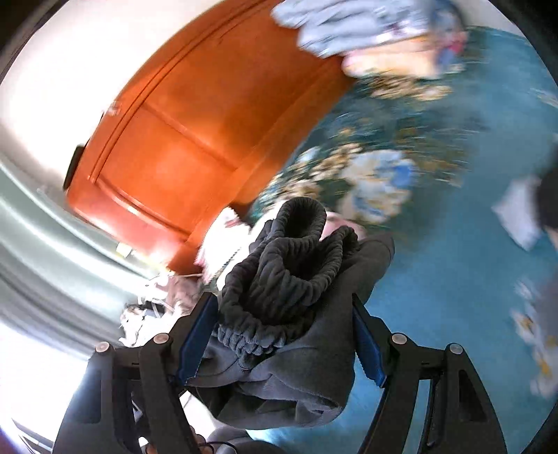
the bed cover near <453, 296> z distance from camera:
0.234 m
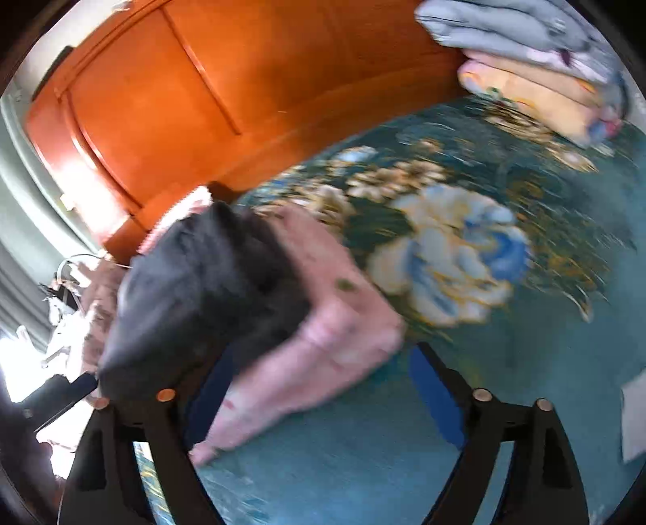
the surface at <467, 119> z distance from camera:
0.376 m
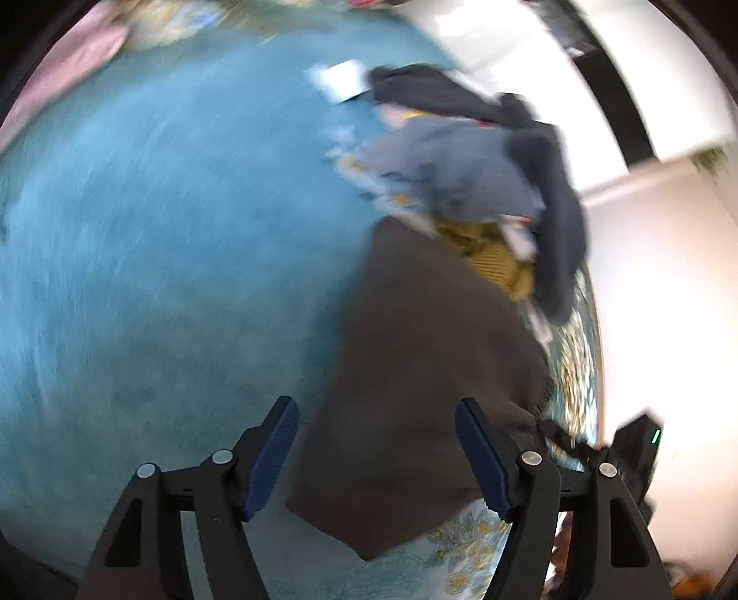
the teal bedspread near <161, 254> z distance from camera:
0.155 m
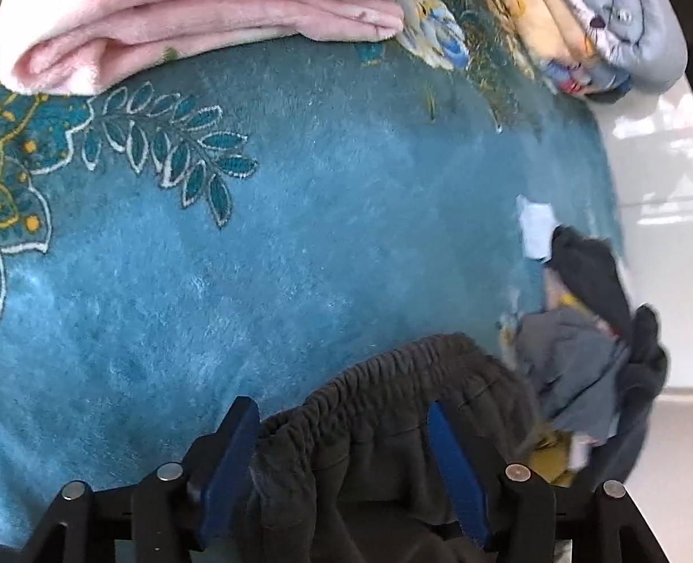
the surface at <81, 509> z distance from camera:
0.047 m
